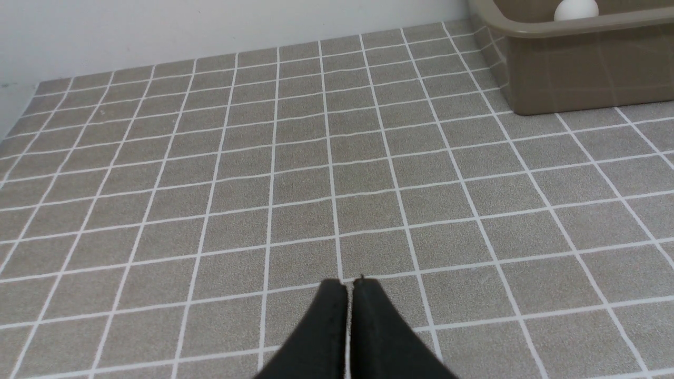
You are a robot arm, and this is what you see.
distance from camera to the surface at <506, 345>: 0.250 m
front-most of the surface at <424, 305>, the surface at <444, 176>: the surface at <424, 305>
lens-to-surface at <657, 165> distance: 0.348 m
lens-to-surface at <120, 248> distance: 0.323 m
